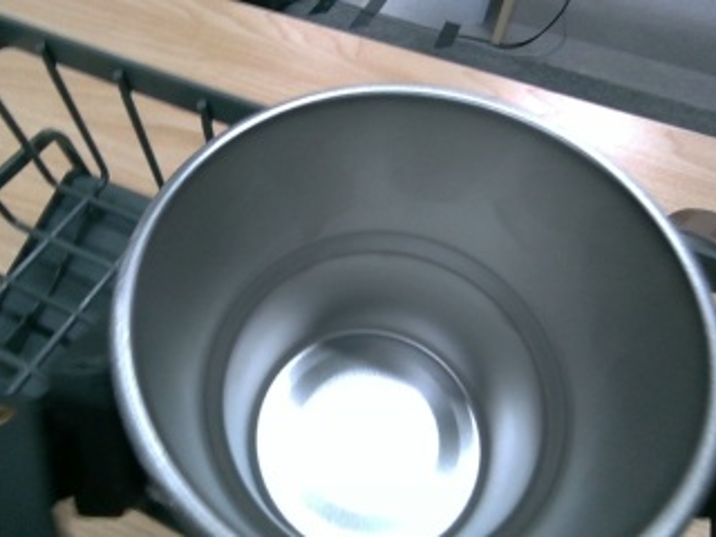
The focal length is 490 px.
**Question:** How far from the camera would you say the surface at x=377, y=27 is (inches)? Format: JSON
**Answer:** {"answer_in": 58.3}

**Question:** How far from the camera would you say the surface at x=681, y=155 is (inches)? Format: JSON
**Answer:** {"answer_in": 10.8}

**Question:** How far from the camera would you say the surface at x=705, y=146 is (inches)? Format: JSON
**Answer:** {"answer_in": 11.0}

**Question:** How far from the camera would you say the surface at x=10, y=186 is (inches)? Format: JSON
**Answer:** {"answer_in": 9.5}

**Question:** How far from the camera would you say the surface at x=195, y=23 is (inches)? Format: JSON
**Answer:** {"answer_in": 12.5}

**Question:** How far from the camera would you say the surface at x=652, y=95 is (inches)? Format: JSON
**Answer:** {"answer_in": 54.2}

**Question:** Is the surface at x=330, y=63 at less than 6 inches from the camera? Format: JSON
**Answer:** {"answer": false}

